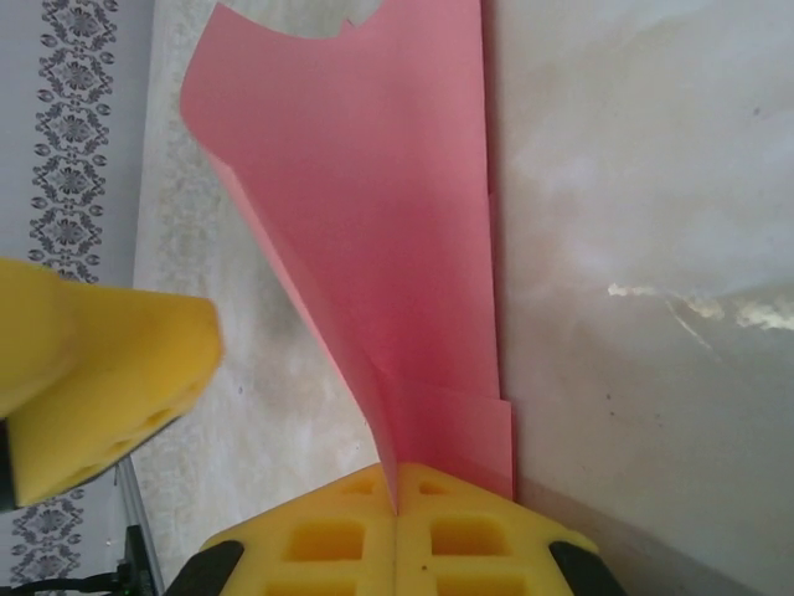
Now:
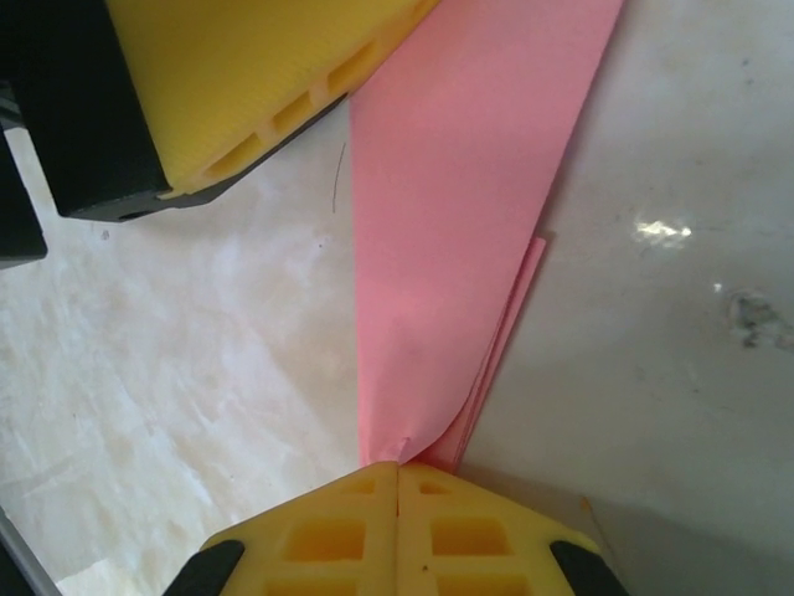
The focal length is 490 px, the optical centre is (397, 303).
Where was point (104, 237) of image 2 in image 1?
[240, 391]
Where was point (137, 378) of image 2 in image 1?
[248, 510]
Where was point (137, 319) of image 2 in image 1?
[252, 463]
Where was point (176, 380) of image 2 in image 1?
hidden
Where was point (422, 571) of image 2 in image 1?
on the gripper
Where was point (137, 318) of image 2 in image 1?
[252, 462]
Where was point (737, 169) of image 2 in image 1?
[610, 479]
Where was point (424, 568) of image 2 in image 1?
on the gripper
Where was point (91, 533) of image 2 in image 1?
out of view
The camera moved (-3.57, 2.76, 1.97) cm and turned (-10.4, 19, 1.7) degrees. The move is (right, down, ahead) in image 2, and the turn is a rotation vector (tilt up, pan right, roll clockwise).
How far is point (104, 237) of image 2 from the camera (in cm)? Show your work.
In image 1: (240, 391)
Lens distortion: small
Corrected for the turn = (240, 391) rotated by (10.4, -19, -1.7) degrees = (38, 316)
Disparity in y = 316 − 237 = 79 px
Pixels from centre = 316 − 303 = 13 px
Depth = (focal length × move down − pixels from centre × move ahead) / disparity = (490 × 2.76 − 13 × 1.97) / 79 = (1352.4 − 25.61) / 79 = 1326.79 / 79 = 16.8 cm
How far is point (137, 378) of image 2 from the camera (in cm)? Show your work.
In image 1: (248, 510)
Lens distortion: small
Corrected for the turn = (248, 510) rotated by (10.4, -19, -1.7) degrees = (66, 444)
Disparity in x = 66 − 137 = -71 px
Pixels from centre = 66 − 397 = -331 px
Depth = (focal length × move right − pixels from centre × move ahead) / disparity = (490 × (-3.57) − (-331) × 1.97) / (-71) = (-1749.3 − (-652.07)) / (-71) = -1097.23 / (-71) = 15.5 cm
